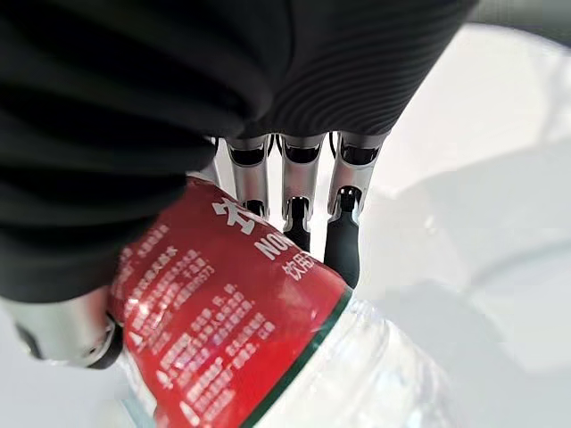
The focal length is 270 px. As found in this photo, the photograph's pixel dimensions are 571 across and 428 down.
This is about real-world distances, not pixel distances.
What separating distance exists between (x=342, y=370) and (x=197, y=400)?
0.039 meters

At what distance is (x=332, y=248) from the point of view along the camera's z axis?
12.6 centimetres

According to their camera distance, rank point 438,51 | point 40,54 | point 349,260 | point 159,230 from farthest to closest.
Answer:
point 349,260 > point 159,230 > point 438,51 > point 40,54

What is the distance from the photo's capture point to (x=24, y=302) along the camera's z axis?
0.201ft

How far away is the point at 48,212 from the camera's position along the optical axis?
0.152ft

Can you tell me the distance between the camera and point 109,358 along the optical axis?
82 mm

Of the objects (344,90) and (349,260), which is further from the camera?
(349,260)

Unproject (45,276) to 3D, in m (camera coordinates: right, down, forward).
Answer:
(-0.049, 0.011, 0.056)

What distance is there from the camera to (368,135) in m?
0.089

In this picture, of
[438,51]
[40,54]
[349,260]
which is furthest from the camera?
[349,260]

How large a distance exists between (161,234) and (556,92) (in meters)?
0.284

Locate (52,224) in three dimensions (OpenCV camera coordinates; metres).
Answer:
(-0.041, 0.000, 0.048)

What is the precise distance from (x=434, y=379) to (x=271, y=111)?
10.6 cm

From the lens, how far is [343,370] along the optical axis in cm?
7.5

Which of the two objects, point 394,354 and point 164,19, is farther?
point 394,354

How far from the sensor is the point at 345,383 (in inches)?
2.96

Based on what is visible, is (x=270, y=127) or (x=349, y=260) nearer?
(x=270, y=127)

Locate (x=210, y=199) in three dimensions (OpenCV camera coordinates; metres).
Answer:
(-0.022, -0.008, 0.089)

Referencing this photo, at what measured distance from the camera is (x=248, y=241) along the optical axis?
0.273ft

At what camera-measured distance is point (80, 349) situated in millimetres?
76

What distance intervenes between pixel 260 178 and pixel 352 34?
8.4 cm

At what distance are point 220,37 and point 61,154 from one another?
0.099 feet

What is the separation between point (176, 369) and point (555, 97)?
0.967 ft
